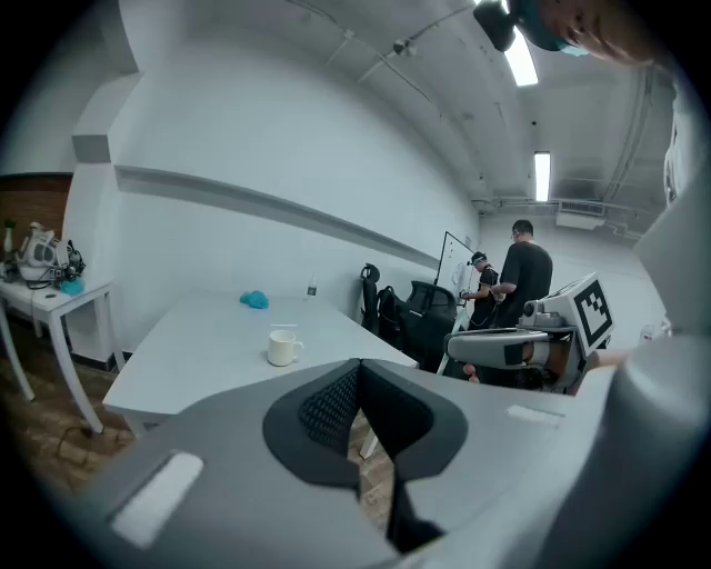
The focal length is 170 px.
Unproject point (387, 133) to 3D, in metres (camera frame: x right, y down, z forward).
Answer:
(0.342, -1.704, 1.533)

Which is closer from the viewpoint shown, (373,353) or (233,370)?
(233,370)

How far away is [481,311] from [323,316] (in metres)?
2.10

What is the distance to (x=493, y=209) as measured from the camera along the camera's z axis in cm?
331.6

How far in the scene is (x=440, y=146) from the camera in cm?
201.8

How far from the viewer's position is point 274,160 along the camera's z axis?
0.98 metres

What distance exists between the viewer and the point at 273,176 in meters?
1.01

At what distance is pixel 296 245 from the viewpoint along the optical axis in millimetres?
1364

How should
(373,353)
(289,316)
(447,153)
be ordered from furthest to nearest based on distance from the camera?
1. (447,153)
2. (289,316)
3. (373,353)

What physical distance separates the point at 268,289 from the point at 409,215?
1.79m

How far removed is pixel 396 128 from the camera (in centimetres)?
159.1

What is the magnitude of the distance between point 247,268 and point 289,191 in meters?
0.67

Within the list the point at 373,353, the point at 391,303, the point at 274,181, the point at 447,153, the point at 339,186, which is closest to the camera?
the point at 373,353

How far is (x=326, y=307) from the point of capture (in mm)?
1219

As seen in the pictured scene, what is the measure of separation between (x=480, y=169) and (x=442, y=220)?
47.57 inches

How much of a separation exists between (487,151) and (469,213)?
1561mm

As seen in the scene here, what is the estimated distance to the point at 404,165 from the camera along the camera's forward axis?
1.79 meters

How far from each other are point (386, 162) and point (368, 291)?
1424 millimetres

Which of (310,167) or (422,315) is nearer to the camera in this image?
(422,315)

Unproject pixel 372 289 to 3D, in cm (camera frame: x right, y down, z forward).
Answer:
(13.5, 6.1, 145.2)

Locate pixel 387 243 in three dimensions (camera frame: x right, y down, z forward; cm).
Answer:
(36.7, -47.5, 200.9)

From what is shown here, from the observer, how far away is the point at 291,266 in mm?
1378

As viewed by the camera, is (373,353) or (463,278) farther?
(463,278)
